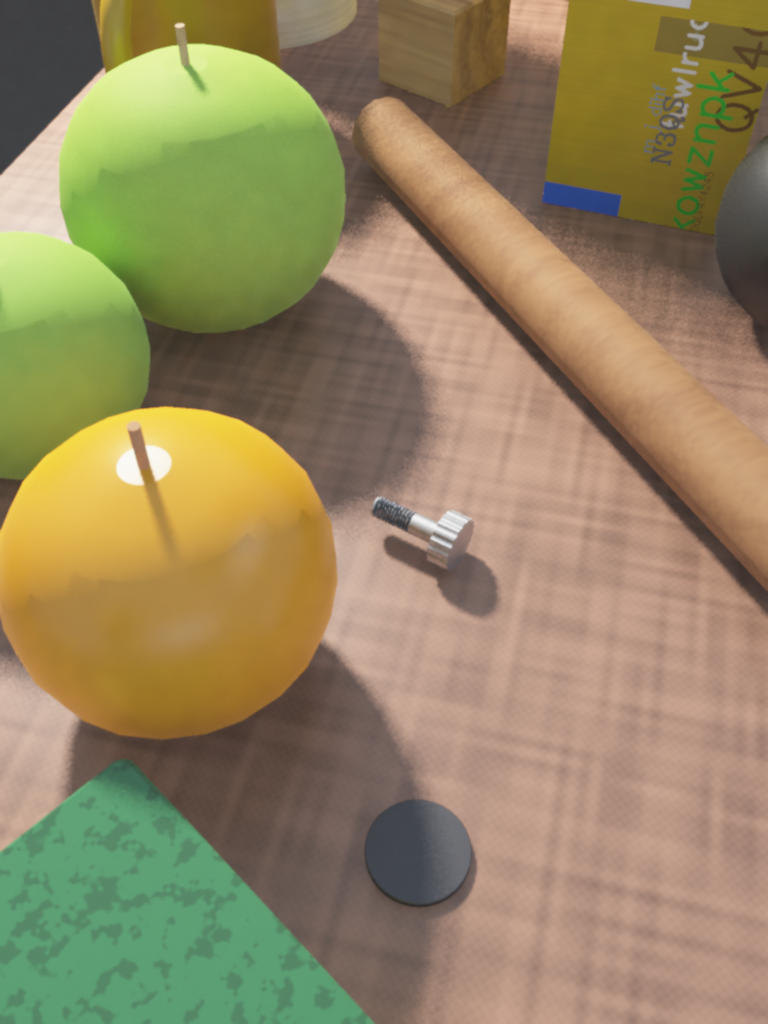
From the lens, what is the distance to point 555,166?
351mm

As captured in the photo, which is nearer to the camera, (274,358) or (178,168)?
(178,168)

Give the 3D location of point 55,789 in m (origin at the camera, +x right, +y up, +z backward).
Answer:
(-0.071, -0.060, -0.212)

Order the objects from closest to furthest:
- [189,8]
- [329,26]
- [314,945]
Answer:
[314,945]
[189,8]
[329,26]

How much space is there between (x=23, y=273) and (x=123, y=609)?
0.340 ft

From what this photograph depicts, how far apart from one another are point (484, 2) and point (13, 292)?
256 millimetres

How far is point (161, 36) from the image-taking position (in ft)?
1.156

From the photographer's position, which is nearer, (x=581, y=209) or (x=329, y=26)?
(x=581, y=209)

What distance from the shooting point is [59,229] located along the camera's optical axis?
1.159 feet

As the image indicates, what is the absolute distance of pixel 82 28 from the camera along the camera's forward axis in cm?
252.5

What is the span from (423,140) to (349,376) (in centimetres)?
10.1

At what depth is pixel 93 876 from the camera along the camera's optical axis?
16.6 cm

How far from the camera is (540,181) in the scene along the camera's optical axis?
37.4 centimetres

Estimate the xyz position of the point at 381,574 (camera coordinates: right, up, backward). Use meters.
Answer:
(-0.001, -0.016, -0.250)

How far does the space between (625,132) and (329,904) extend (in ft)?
0.869

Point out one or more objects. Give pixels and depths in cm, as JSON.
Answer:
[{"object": "coin", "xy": [418, 853], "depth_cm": 20.0}]

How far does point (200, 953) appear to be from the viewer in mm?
158

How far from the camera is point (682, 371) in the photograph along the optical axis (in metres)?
0.264
